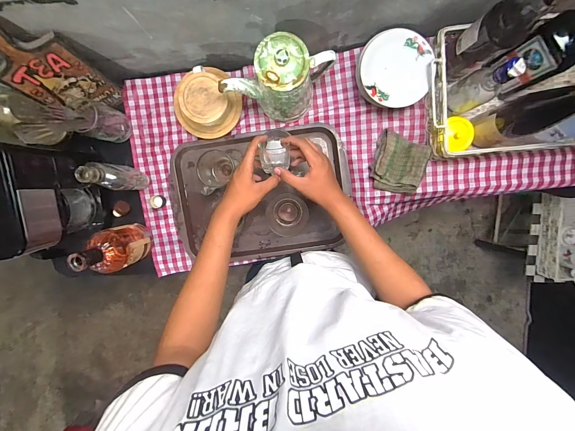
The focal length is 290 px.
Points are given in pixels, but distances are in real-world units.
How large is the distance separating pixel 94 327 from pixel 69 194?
121.1 centimetres

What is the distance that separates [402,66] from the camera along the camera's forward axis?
60.0cm

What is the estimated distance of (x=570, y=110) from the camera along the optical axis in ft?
1.487

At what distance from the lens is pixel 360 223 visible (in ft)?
1.633

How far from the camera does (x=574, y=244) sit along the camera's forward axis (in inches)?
39.54

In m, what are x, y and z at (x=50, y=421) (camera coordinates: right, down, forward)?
(-1.311, 1.144, 1.585)

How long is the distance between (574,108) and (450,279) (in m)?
1.282

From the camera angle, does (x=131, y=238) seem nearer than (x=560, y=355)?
Yes

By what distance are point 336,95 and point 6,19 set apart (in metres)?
0.620

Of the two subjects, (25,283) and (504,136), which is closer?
(504,136)

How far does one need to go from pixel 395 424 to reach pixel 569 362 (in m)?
1.858

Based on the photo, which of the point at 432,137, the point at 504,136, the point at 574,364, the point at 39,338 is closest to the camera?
the point at 504,136

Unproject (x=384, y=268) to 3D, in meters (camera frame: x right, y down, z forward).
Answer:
(0.156, 0.085, 0.463)

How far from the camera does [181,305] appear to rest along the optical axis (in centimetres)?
42.4

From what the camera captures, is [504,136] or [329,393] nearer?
[329,393]

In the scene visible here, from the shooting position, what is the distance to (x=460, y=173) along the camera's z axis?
2.223ft

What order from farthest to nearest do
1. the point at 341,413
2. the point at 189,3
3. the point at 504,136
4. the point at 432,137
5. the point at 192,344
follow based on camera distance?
the point at 432,137 > the point at 504,136 > the point at 189,3 > the point at 192,344 > the point at 341,413

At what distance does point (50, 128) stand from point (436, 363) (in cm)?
72.1

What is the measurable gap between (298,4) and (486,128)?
445mm

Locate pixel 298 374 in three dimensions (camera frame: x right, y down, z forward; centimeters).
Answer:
(1.0, 14.6, 26.3)

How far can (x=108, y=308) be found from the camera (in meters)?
1.542

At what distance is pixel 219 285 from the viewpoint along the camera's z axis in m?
0.457

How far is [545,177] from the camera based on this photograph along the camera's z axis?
0.676 metres
